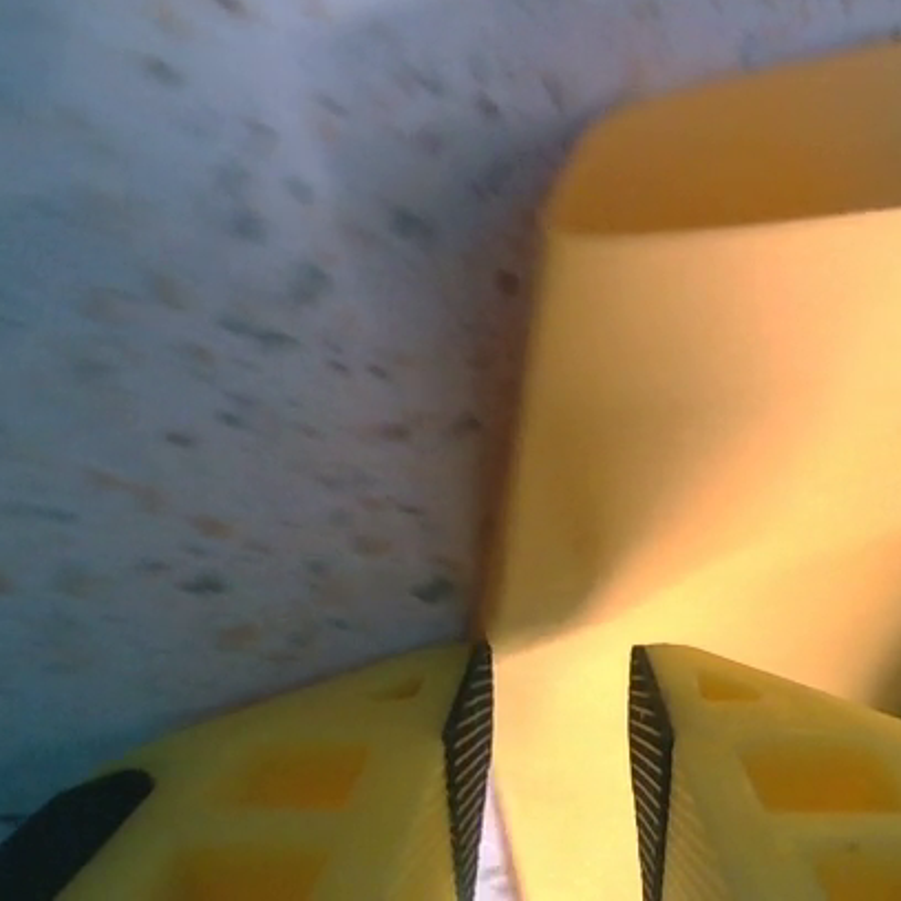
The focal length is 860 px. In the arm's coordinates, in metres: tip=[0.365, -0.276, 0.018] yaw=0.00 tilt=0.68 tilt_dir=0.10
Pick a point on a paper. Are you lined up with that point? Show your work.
Paper: at (791, 482)
Spot straight below the gripper: (534, 662)
Offset right in the picture ≈ 0.040 m
Offset up in the picture ≈ 0.010 m
Picture right, in the arm's axes = (cos(yaw), sin(yaw)) = (cos(0.00), sin(0.00)) = (1.000, 0.000)
Picture up, in the arm's axes = (-sin(yaw), cos(yaw)) = (0.000, 1.000)
Move = offset right × picture right + offset up × picture up = 0.040 × (1.000, 0.000) + 0.010 × (0.000, 1.000) = (0.040, 0.010) m
Target = tip + move = (0.365, -0.276) + (0.040, 0.010) = (0.405, -0.266) m
Length of the move = √(0.040² + 0.010²) = 0.041 m
Lined up (within 0.02 m)? 0.041 ≥ 0.02, so no
